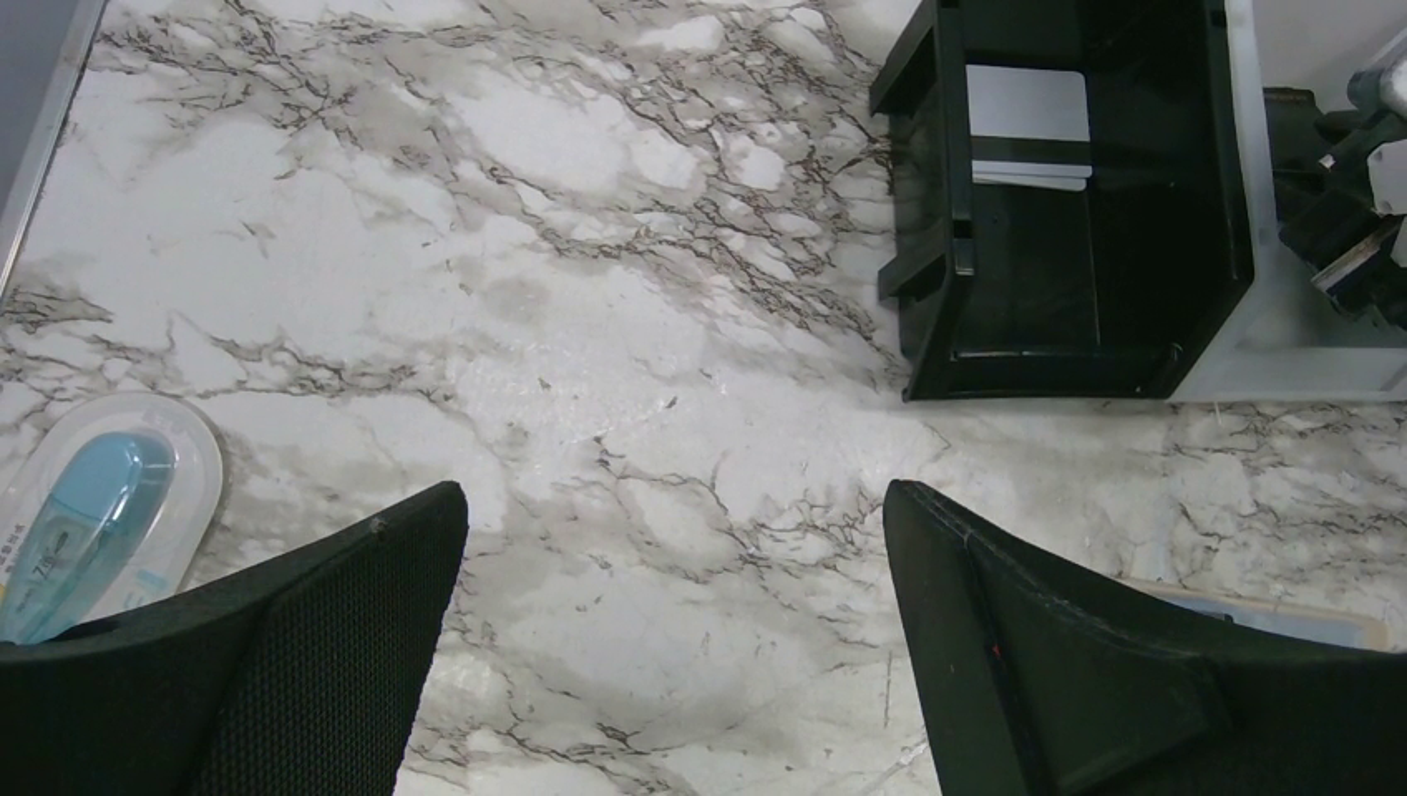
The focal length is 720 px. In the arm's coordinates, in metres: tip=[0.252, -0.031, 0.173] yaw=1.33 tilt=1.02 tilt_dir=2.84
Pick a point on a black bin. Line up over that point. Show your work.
Black bin: pixel (1067, 291)
Spot straight below the gripper: (648, 503)
Offset right in the picture: about 0.198 m
Offset up in the picture: about 0.100 m
Picture right, in the arm's axes = (cos(yaw), sin(yaw)) = (cos(1.33), sin(1.33)) = (0.238, 0.971)
Picture up, in the arm's axes = (-sin(yaw), cos(yaw)) = (-0.971, 0.238)
Move = offset right * picture right + offset up * picture up = 0.198 * (0.238, 0.971) + 0.100 * (-0.971, 0.238) = (-0.050, 0.216) m
New position = tip + move = (0.252, -0.031) + (-0.050, 0.216) = (0.202, 0.185) m
Distance to move = sqrt((-0.050)^2 + 0.216^2) = 0.222 m
Already lined up (within 0.02 m)? 0.222 >= 0.02, so no
